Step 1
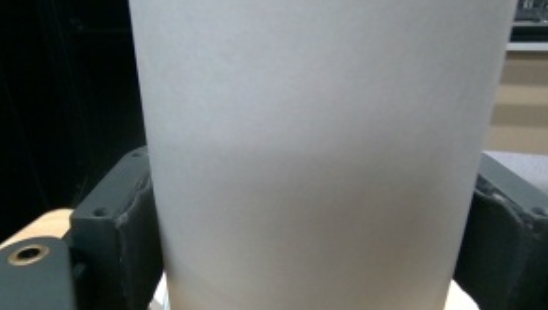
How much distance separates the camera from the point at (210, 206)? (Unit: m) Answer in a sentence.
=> It's 0.061 m away.
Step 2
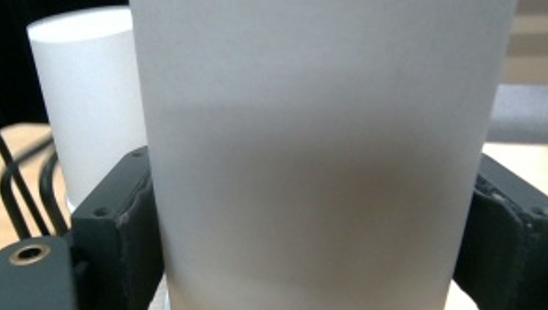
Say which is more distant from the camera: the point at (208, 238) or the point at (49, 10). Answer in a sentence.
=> The point at (49, 10) is deeper.
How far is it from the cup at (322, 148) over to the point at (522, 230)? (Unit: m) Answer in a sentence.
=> The distance is about 0.042 m.
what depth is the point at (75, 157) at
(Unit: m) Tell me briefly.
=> About 0.190 m.
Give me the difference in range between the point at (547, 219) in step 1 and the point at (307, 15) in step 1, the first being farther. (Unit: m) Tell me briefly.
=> 0.023 m.
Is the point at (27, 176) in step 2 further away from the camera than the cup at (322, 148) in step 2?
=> yes
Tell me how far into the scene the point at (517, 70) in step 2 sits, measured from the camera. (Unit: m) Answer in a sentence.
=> It's roughly 1.389 m from the lens.
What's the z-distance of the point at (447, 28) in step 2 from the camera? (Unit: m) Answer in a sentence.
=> It's roughly 0.048 m from the lens.
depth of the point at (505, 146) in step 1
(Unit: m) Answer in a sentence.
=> It's about 1.390 m away.
